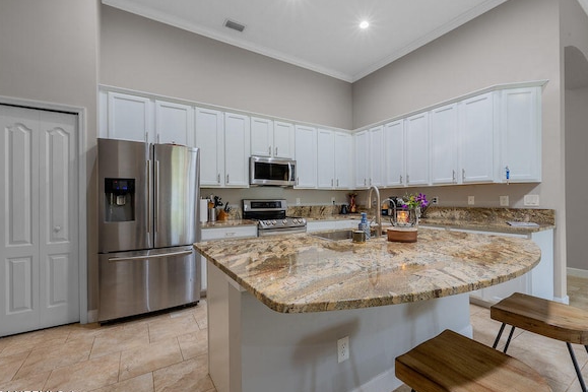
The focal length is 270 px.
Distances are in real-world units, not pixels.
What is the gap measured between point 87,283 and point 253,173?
2.18 metres

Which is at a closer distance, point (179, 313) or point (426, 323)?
point (426, 323)

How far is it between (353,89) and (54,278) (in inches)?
207

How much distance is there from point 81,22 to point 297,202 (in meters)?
3.39

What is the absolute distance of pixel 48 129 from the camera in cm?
251

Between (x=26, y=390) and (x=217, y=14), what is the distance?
4020 millimetres

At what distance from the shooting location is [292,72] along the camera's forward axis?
4.55 meters

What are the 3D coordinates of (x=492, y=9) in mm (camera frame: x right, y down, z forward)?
(2416, -2272, 3241)

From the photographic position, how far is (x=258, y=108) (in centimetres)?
421

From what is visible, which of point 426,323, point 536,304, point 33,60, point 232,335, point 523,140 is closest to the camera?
point 232,335

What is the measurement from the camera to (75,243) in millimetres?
2572

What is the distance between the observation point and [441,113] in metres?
3.51

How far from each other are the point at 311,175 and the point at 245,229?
5.15 ft

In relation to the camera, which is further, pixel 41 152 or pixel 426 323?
pixel 41 152

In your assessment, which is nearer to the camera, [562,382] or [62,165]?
[562,382]

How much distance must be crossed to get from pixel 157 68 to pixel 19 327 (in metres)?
3.10

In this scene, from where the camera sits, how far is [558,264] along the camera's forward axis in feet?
8.83

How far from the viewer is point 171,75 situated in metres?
3.55

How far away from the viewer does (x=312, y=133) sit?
4.37 m

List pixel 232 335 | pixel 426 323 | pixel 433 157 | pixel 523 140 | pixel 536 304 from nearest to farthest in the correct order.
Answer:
pixel 232 335, pixel 536 304, pixel 426 323, pixel 523 140, pixel 433 157

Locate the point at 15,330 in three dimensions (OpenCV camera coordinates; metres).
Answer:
(-2.44, 1.18, 2.34)

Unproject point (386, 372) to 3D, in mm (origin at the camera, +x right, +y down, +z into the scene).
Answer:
(555, 1057, 1578)

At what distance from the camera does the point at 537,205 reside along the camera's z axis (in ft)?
9.36
